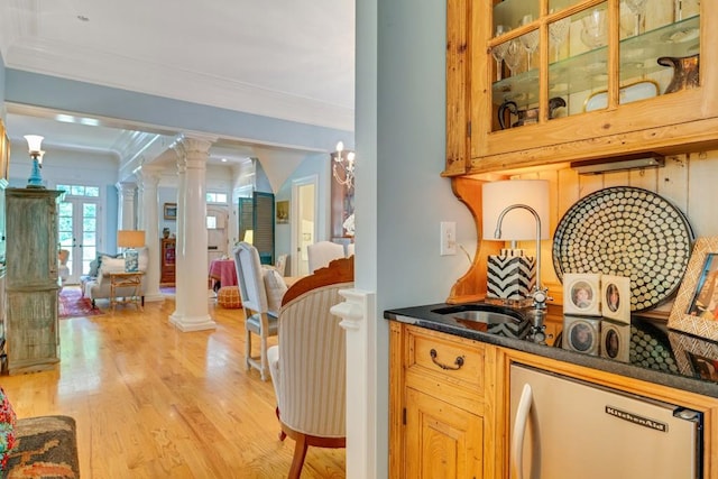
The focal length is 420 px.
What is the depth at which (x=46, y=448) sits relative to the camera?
1.37m

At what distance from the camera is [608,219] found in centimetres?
144

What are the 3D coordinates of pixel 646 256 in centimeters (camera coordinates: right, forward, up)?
(93, 134, -5)

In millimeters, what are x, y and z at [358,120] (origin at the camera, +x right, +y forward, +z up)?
(-2, 1484, 423)

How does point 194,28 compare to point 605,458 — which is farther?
point 194,28

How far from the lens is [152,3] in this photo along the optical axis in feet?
10.2

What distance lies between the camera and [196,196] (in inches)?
208

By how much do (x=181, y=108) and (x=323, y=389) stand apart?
4035 millimetres

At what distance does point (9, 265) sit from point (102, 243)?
714 cm

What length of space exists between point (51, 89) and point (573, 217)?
4.63 meters

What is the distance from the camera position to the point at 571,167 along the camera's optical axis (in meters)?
1.48

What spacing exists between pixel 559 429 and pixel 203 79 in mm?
4832

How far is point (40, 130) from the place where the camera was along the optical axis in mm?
7066

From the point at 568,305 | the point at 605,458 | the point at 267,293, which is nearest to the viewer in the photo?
the point at 605,458

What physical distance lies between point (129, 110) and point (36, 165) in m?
1.01

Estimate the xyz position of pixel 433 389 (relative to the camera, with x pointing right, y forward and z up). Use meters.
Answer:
(0.24, 1.32, -0.47)

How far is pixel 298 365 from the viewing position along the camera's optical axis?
184cm

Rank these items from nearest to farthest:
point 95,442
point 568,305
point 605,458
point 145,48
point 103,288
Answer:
point 605,458 < point 568,305 < point 95,442 < point 145,48 < point 103,288

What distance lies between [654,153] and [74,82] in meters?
4.79

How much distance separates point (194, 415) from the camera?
108 inches

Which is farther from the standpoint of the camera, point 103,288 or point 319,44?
point 103,288

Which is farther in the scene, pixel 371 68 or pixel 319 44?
pixel 319 44

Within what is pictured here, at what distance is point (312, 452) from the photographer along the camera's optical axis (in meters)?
2.33
